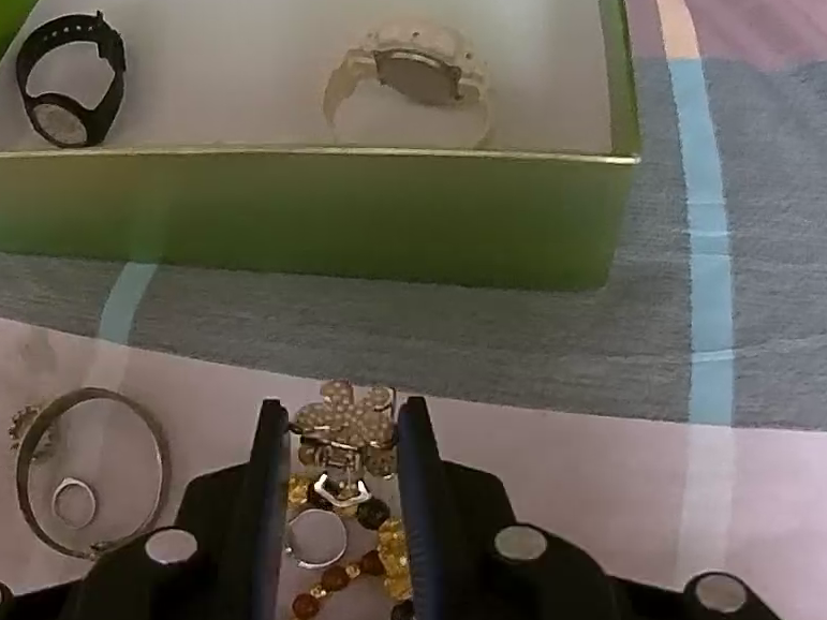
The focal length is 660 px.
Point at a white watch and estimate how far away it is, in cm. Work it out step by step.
Pixel: (425, 60)
Opposite edges: (334, 69), (487, 89)
Size in pixels = √((487 − 334)² + (89 − 69)²) = 154 px
True size ≈ 5.6 cm
Depth = focal length × true size ÷ size in pixels = 660 × 5.6 ÷ 154 = 24.0 cm
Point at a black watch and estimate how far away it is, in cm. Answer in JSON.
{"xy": [62, 118], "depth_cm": 26.6}
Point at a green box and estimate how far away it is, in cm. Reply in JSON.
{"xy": [342, 210], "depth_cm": 18.5}
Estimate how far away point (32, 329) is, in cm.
23.9
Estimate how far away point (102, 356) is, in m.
0.23
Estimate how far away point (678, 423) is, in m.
0.18
